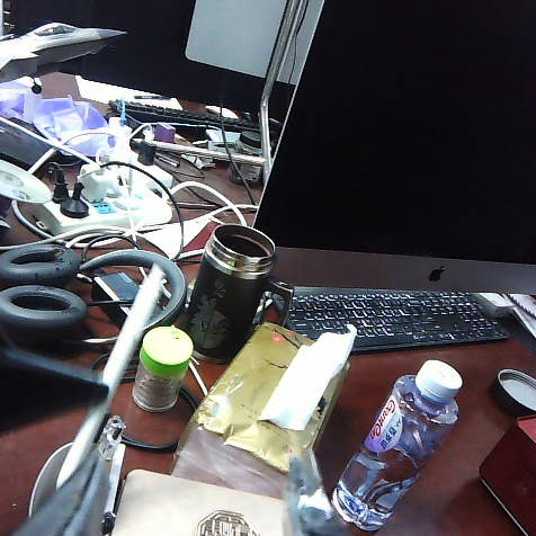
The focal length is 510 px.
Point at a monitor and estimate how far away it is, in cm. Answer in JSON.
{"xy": [432, 168], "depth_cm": 66.0}
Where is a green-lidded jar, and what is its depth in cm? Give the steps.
Location: (164, 354)
Edge pixels: (146, 410), (174, 327)
Size in pixels = √((174 − 146)² + (410 − 327)²) = 88 px
Actual size ≈ 9.3 cm
Depth = focal length × actual size / size in pixels = 510 × 9.3 / 88 = 53.9 cm
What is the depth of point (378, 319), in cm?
79.3
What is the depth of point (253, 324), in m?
0.635
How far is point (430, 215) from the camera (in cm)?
70.8
